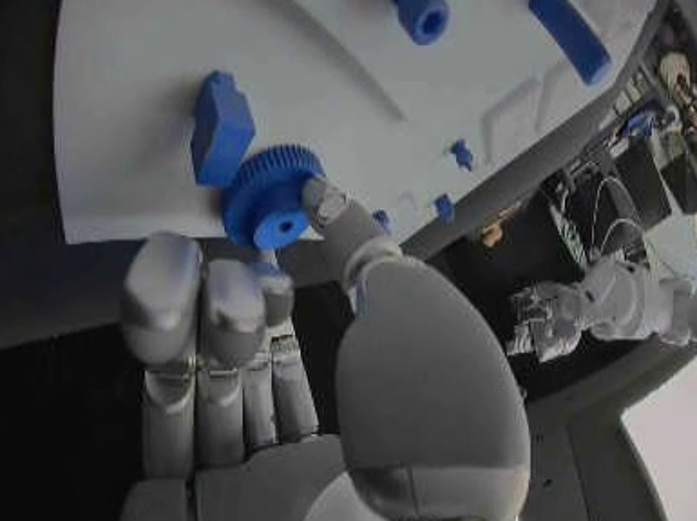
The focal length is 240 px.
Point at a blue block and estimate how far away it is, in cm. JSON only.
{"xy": [225, 127], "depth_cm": 5.7}
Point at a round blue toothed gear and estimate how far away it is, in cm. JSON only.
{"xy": [263, 208], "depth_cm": 11.0}
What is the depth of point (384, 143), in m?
0.135
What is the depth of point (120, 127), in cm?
5.9
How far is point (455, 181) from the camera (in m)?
0.236
